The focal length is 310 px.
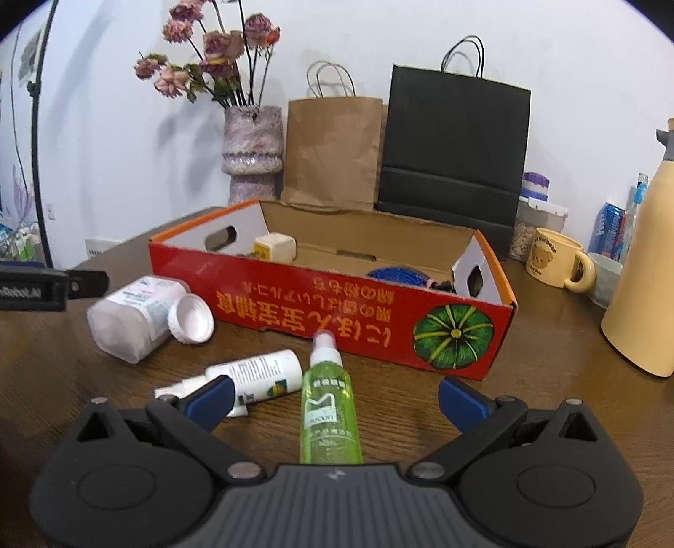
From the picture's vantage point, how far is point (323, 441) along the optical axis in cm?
9.6

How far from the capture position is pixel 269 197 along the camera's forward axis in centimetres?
63.8

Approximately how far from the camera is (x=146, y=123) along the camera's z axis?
69.9 cm

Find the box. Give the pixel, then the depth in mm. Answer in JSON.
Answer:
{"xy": [337, 312], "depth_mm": 235}

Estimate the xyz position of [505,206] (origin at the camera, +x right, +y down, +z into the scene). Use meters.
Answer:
(0.294, -0.172, 0.477)

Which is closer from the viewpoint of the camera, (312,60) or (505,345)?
(505,345)

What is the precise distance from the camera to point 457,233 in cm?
39.4

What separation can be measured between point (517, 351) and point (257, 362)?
0.792 feet

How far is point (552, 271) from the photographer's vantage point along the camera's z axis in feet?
1.396

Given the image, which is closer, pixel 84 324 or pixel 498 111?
pixel 84 324

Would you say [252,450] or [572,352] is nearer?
[252,450]

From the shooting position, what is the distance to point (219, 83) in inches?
19.67

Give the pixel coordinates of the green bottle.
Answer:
(330, 404)

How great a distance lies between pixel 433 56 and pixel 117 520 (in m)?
0.736

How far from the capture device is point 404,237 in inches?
16.55

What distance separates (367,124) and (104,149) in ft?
3.079

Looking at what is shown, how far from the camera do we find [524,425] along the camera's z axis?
2.99 inches

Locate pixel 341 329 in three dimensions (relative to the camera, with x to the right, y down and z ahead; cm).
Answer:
(0.2, 2.0, 24.3)

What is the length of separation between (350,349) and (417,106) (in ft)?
1.459
